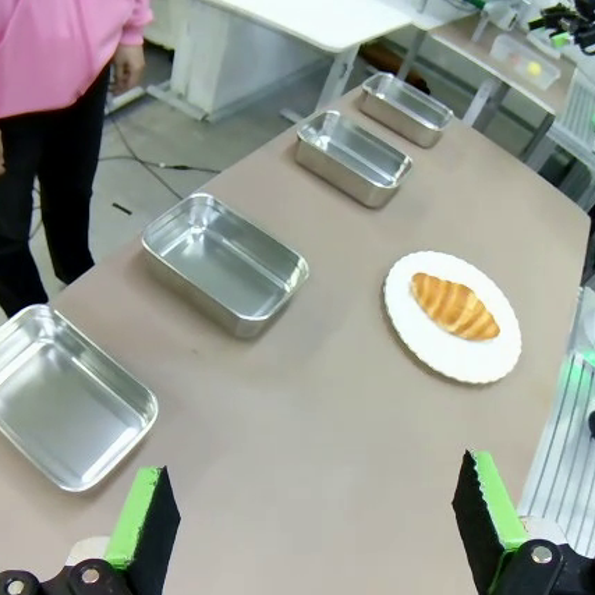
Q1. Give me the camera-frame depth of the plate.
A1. about 65.7 cm

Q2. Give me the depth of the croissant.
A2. about 68.2 cm

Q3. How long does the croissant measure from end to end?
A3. about 13.5 cm

